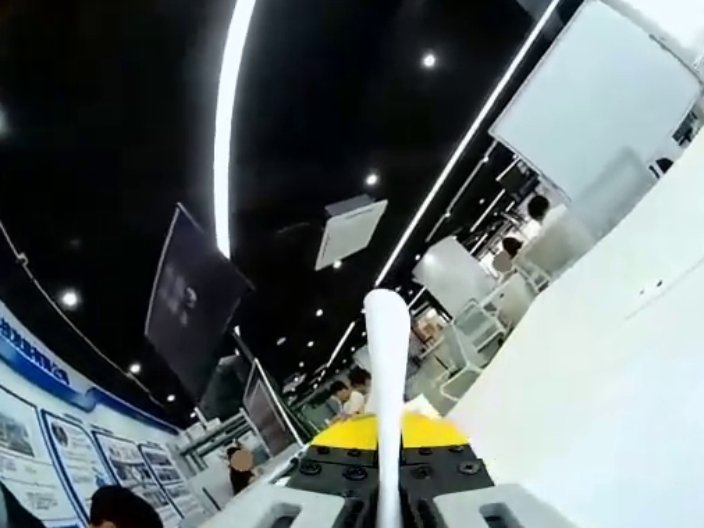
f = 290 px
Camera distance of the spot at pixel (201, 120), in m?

1.88m

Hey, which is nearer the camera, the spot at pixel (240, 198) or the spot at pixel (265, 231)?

the spot at pixel (240, 198)

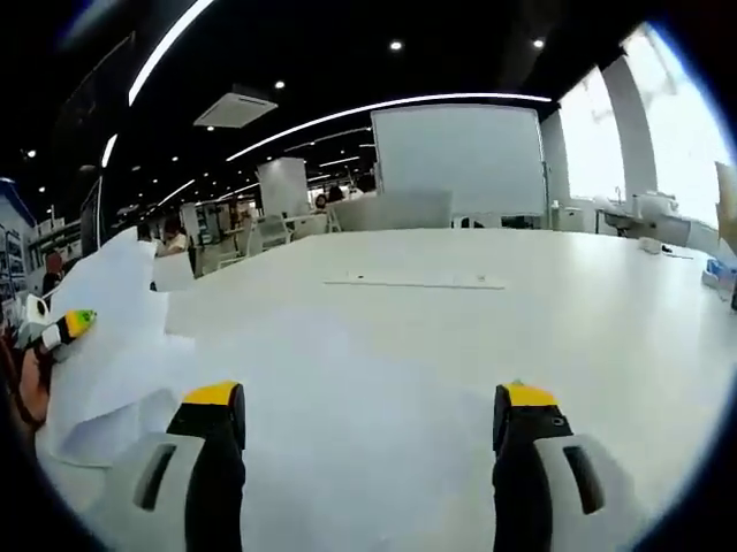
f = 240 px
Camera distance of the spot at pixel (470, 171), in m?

1.04m

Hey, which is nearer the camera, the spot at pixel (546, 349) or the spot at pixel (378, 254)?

the spot at pixel (546, 349)

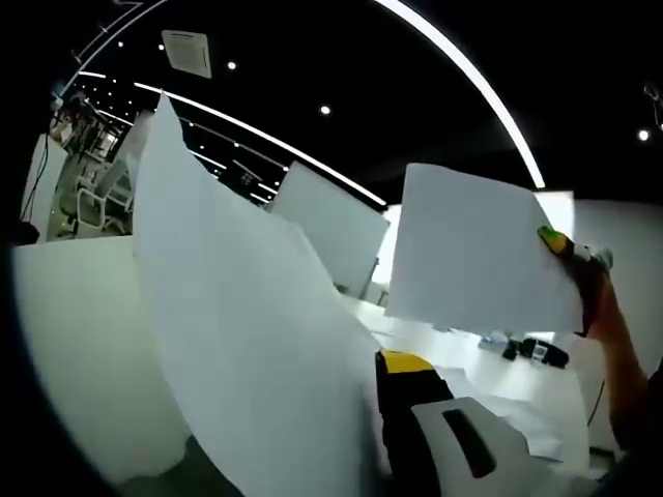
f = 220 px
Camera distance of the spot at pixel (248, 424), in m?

0.05m

